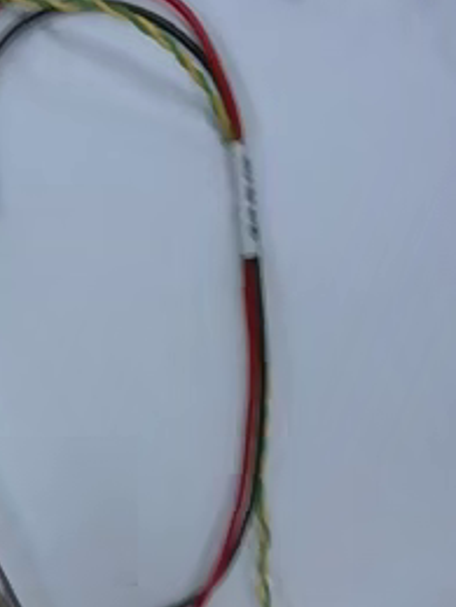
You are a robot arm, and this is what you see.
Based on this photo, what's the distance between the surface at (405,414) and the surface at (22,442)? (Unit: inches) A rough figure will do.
My estimate is 3 in.

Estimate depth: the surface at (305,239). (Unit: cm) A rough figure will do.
About 21 cm from the camera.

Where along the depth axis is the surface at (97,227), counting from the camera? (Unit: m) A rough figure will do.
The camera is 0.21 m from the surface at (97,227).

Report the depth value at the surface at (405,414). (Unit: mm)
214 mm, roughly.

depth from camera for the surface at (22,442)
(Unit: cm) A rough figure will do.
I'd estimate 21 cm.

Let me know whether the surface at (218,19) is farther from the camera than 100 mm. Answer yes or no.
yes

